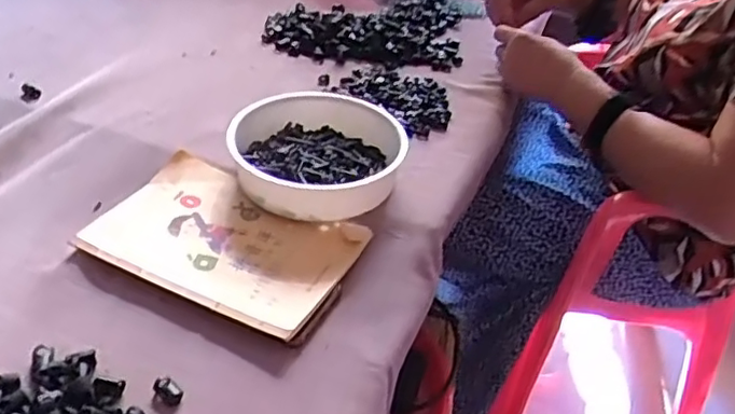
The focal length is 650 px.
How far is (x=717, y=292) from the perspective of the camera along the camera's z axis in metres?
0.824

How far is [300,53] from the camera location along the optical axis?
0.861m

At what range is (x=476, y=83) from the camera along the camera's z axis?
84.7 cm

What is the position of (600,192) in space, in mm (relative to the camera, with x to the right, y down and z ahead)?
(301, -19, 846)

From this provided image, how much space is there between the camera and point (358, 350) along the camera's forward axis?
1.617 ft

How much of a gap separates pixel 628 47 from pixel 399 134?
0.420 meters

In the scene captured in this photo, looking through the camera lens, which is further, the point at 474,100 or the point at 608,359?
the point at 608,359

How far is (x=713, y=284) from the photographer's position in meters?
0.815

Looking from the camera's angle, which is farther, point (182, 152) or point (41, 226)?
point (182, 152)

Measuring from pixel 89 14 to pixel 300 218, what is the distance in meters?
0.526

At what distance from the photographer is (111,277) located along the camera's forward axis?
523mm

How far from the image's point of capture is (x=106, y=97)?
28.21 inches

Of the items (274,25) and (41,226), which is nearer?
(41,226)

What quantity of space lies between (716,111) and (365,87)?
393mm

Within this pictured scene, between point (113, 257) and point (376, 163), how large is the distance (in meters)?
0.261

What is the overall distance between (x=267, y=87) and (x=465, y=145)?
0.267 m

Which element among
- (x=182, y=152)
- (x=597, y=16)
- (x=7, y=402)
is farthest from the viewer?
(x=597, y=16)

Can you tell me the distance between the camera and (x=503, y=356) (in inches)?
36.30

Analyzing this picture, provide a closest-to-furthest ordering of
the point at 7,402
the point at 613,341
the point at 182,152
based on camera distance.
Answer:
the point at 7,402 < the point at 182,152 < the point at 613,341

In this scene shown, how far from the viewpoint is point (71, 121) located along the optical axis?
2.211 ft

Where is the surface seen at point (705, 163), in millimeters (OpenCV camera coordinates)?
(342, -44, 663)

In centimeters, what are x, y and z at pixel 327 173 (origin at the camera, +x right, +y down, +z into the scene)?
(-3.8, -3.2, 61.9)

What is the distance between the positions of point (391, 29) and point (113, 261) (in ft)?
1.784
